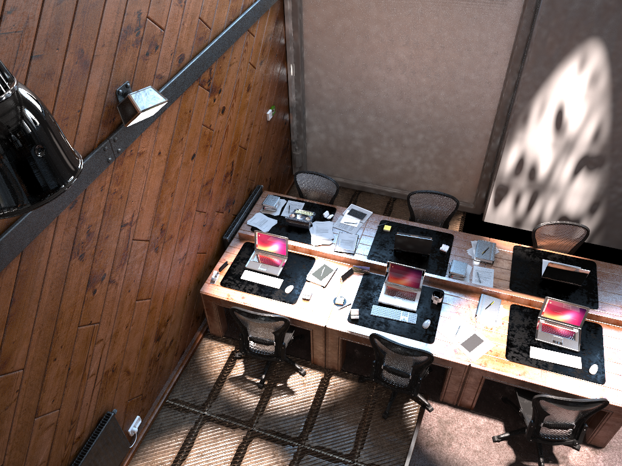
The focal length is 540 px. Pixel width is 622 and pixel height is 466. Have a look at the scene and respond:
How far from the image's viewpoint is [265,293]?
5.50 meters

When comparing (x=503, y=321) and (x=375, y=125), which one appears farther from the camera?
(x=375, y=125)

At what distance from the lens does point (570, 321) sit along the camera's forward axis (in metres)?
5.10

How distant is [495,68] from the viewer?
6.07m

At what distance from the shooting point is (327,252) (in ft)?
19.0

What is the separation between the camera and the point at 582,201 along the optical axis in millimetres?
6456

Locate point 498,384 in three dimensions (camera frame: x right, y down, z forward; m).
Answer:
(1.92, 1.56, 5.53)

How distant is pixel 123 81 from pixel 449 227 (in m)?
4.79

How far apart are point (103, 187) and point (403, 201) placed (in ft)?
15.4

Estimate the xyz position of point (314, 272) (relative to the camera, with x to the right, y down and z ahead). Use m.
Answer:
(0.04, 0.41, 5.69)

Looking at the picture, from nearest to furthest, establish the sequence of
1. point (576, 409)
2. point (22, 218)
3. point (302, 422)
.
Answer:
point (22, 218) → point (576, 409) → point (302, 422)

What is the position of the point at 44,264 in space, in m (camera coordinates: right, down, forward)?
(-1.72, 0.21, 3.48)

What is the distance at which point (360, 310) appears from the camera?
532 cm

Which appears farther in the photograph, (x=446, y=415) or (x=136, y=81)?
(x=446, y=415)

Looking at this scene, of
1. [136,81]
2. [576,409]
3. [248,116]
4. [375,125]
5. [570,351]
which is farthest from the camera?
[375,125]

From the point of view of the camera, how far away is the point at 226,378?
18.6 feet

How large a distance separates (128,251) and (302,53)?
11.9 ft

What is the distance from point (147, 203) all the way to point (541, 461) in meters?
4.17

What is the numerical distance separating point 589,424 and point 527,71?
3566mm

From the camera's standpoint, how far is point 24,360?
3498 mm

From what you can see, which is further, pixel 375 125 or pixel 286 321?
pixel 375 125

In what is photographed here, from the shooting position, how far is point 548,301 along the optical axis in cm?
507

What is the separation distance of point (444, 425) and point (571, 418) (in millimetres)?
1181
